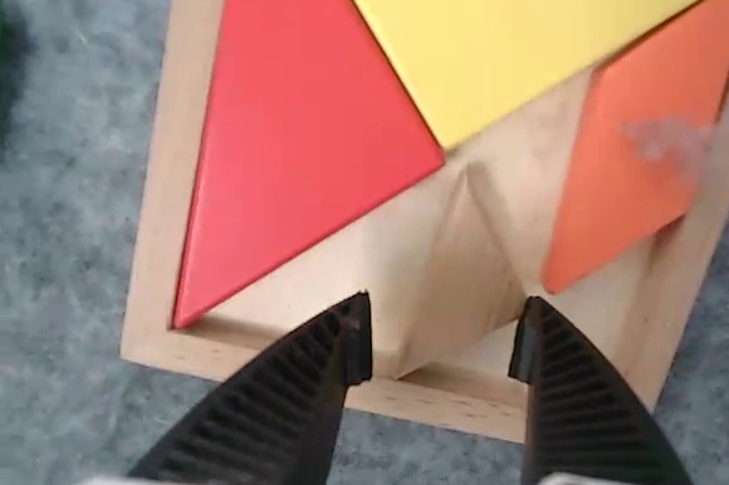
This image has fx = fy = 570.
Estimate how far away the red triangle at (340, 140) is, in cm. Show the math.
True span ≈ 4.9 cm
Endpoints: (206, 118), (442, 157)
Apparent span = √((442 − 206)² + (157 − 118)²) = 239 px
Depth = focal length × true span ÷ apparent span = 570 × 4.9 ÷ 239 = 11.7 cm
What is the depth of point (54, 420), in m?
0.142
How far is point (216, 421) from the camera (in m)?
0.088
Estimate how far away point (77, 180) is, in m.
0.129
